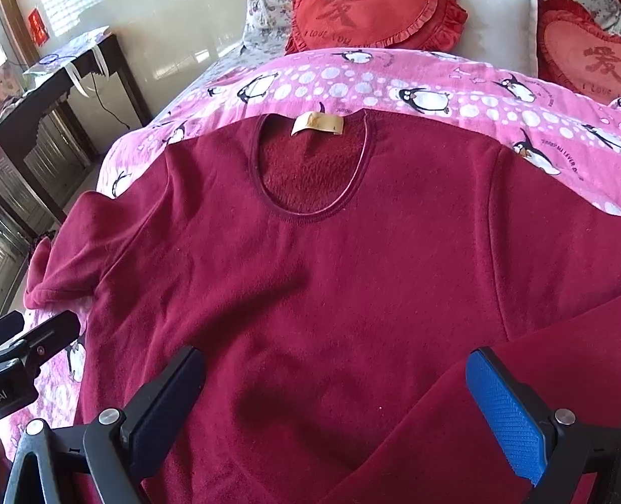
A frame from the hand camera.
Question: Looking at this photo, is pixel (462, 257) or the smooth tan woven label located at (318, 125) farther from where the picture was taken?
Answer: The smooth tan woven label located at (318, 125).

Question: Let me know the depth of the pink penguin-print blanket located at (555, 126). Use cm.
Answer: 20.0 cm.

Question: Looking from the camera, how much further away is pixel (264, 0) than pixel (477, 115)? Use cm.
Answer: 42.7 cm.

